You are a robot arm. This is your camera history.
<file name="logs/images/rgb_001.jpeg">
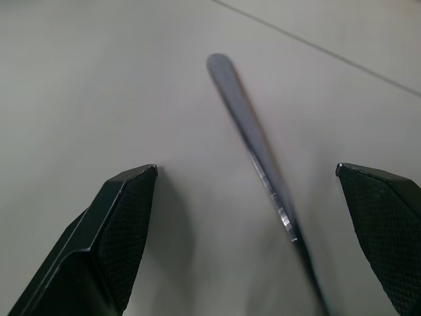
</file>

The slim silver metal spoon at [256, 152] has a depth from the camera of 10.7cm.
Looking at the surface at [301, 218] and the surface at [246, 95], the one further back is the surface at [246, 95].
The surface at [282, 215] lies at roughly 9.6cm from the camera.
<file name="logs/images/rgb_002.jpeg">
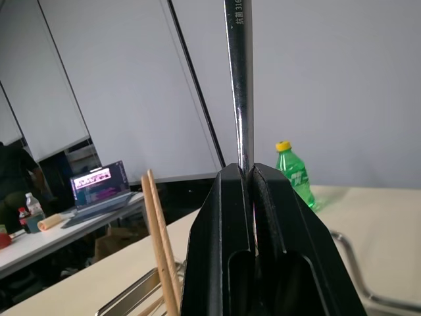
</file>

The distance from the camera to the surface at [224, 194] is 7.3cm.
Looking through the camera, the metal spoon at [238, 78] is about 9.3cm away.
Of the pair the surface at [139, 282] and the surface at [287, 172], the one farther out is the surface at [287, 172].
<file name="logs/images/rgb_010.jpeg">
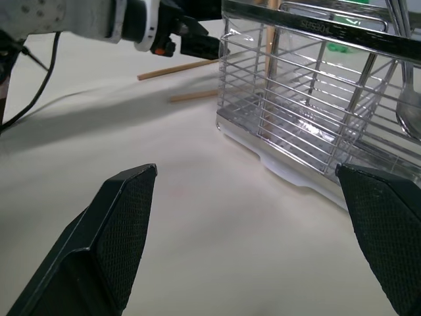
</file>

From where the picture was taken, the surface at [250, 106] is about 26.6cm away.
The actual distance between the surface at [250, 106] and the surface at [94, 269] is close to 23.3cm.
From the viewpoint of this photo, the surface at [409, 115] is 17.2cm away.
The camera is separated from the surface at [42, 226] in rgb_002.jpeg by 127.1cm.
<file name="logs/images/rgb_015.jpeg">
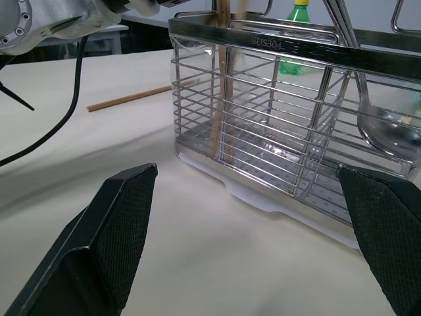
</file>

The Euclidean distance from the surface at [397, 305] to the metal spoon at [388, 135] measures 12.7cm.
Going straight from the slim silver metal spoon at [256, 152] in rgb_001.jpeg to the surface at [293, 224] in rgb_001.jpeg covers 3.1cm.
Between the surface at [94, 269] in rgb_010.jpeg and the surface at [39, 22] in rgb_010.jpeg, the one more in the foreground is the surface at [94, 269] in rgb_010.jpeg.
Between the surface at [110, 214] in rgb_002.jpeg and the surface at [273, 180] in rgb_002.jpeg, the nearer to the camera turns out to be the surface at [273, 180] in rgb_002.jpeg.
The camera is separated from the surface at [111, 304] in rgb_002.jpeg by 20.4cm.
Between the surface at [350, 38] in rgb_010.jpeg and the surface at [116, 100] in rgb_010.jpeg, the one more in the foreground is the surface at [350, 38] in rgb_010.jpeg.
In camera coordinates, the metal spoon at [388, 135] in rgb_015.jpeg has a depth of 16.1cm.
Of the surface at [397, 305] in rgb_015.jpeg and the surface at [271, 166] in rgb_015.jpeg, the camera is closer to the surface at [397, 305] in rgb_015.jpeg.
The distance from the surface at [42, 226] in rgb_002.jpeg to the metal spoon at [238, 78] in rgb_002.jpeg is 149.0cm.
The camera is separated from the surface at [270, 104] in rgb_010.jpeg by 24.9cm.
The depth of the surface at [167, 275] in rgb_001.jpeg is 8.7cm.
